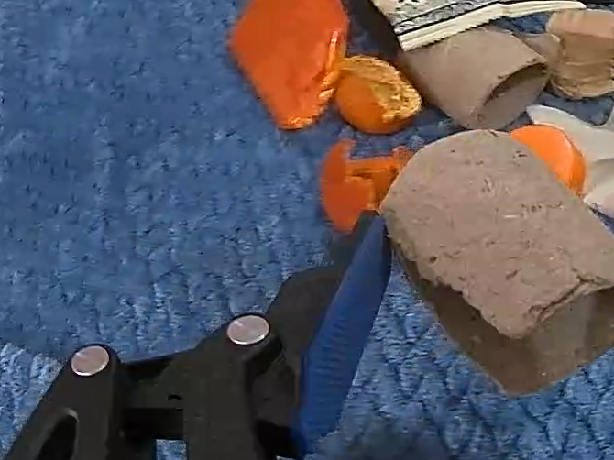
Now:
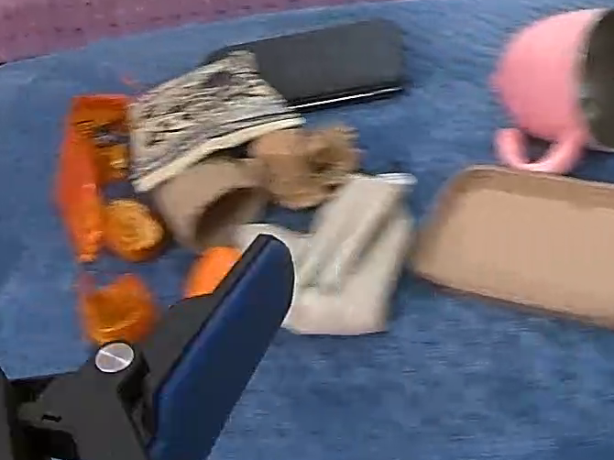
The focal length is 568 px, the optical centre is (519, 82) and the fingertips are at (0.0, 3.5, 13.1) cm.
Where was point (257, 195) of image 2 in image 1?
[544, 76]
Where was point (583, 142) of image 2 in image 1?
out of view
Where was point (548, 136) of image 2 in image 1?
out of view
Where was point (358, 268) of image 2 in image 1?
out of view
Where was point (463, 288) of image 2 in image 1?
out of view
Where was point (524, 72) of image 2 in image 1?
out of view
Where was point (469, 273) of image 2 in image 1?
out of view
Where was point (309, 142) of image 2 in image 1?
out of view
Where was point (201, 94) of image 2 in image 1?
out of view
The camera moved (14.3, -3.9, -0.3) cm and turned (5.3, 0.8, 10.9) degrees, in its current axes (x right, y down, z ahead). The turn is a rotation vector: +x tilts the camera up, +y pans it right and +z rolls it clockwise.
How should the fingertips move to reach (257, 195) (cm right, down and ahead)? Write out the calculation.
In image 1: (544, 76)
Lens distortion: too large to triangulate
Depth ≈ 26.5 cm
Right of the camera ≈ -13.5 cm
Down from the camera ≈ 5.8 cm
From the fingertips = (right, down, depth) − fingertips = (-13.5, 5.8, 26.5) − (0.0, 3.5, 13.1) = (-13.5, 2.3, 13.4) cm
Is that point where the fingertips would close? no
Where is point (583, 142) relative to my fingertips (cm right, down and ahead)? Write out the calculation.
In image 1: out of view, so can't triangulate
Depth ≈ 28.8 cm
Right of the camera = (x − centre x) × depth / focal length = (583 − 519) × 28.8 / 568 = 3.2 cm
Down from the camera = (y − centre y) × depth / focal length = (142 − 82) × 28.8 / 568 = 3.0 cm
From the fingertips = (right, down, depth) − fingertips = (3.2, 3.0, 28.8) − (0.0, 3.5, 13.1) = (3.2, -0.5, 15.7) cm
Is that point where the fingertips would close? no
